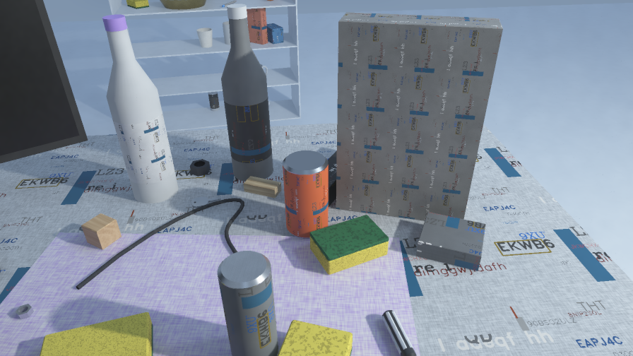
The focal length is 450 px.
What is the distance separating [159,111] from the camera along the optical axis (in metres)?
0.71

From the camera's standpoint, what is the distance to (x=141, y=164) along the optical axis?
2.382 feet

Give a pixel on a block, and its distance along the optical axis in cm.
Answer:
(262, 186), 77.4 cm

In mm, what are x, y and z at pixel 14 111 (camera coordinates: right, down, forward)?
(-409, -90, 604)

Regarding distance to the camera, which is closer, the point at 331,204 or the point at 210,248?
the point at 210,248

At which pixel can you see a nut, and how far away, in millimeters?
[200,167], 834 millimeters

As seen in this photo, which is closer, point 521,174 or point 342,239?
point 342,239

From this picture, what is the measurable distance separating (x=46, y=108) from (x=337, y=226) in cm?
44.4

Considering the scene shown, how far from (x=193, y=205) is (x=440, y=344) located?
1.470ft

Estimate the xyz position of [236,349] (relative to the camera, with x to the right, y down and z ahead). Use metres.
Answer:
(-0.086, 0.183, 0.477)

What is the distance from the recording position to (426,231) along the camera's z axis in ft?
2.14

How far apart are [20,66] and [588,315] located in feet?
2.60

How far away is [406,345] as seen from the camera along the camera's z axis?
499mm

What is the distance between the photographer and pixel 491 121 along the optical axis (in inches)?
96.18

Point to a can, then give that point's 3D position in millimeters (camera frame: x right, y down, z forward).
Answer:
[306, 192], at (-15, 21, 633)

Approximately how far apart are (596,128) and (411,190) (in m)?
2.15

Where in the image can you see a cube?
(101,231)

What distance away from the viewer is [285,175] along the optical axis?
638mm

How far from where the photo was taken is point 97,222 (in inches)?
26.21

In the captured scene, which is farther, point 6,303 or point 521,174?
point 521,174

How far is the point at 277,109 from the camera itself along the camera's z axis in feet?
8.53
